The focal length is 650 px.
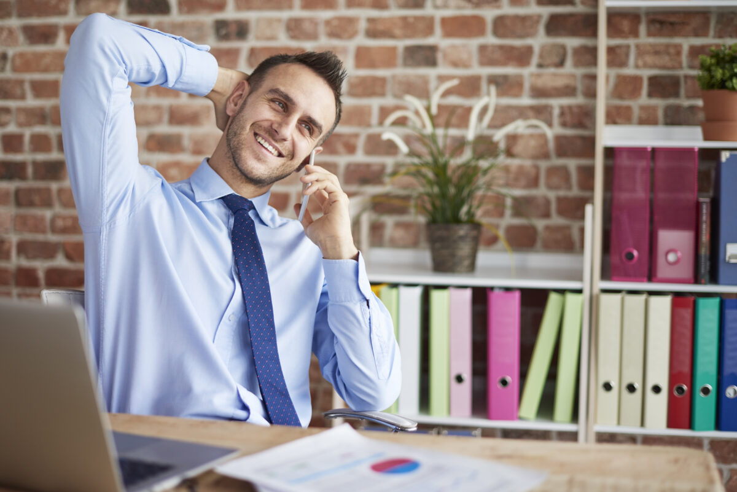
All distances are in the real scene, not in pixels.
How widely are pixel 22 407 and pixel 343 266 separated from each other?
2.60 ft

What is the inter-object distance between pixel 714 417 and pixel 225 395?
1.53 m

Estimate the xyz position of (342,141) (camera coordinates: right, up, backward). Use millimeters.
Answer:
(-100, 400, -2496)

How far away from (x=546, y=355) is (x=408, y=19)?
1.31 m

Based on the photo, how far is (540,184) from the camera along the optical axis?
2387mm

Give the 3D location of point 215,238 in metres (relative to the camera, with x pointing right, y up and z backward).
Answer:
(-0.34, 0.02, -1.43)

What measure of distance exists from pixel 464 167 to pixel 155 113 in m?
1.26

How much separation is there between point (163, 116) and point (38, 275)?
2.75 ft

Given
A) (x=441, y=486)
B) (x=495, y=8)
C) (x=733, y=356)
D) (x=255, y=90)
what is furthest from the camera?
(x=495, y=8)

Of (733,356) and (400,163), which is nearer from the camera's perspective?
(733,356)

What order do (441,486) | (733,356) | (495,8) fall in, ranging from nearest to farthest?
(441,486)
(733,356)
(495,8)

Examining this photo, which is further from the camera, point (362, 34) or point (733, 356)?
point (362, 34)

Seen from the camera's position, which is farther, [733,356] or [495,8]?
[495,8]

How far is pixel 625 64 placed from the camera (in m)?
2.32

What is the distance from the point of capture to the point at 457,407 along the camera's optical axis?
83.7 inches

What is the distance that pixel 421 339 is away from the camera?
2455 millimetres

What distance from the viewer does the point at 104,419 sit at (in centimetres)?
60

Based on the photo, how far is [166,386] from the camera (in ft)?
4.36

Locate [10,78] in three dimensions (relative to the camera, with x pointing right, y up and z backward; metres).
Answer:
(-1.47, 0.69, -2.68)

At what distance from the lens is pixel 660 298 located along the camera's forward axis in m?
1.99

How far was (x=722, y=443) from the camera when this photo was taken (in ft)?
7.53

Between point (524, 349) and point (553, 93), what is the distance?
94 cm

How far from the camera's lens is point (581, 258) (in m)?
2.37
